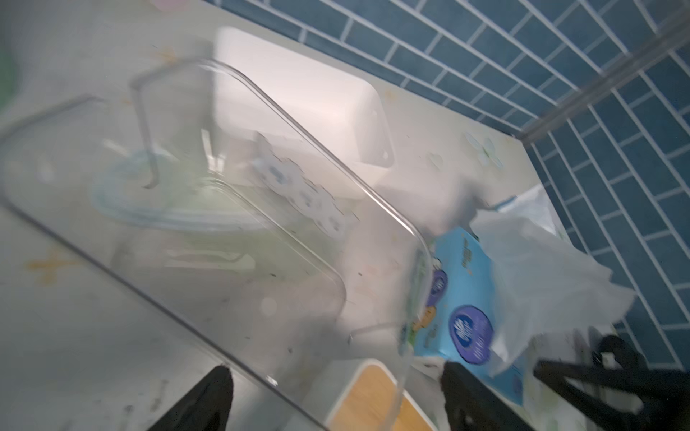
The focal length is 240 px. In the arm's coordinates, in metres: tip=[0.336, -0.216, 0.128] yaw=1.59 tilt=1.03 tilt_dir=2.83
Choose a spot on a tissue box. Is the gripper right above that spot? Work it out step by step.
Tissue box: pixel (451, 334)
Going straight down, the gripper lands at: (265, 366)
Offset right in the image ≈ 0.135 m
Offset up in the image ≈ 0.020 m
Image right, in the arm's axes = (cos(yaw), sin(yaw)) = (cos(1.59), sin(1.59)) = (-0.019, 1.000)
Image up, in the arm's axes = (-sin(yaw), cos(yaw)) = (-1.000, -0.019)
Move = offset right · image right + offset up · image up = 0.135 · (-0.019, 1.000) + 0.020 · (-1.000, -0.019) = (-0.023, 0.135) m
New position = tip + move = (0.336, -0.216) + (-0.023, 0.135) = (0.313, -0.081) m
Distance to move = √((-0.023)² + 0.135²) = 0.137 m
Lined up (within 0.02 m)? 0.137 ≥ 0.02, so no
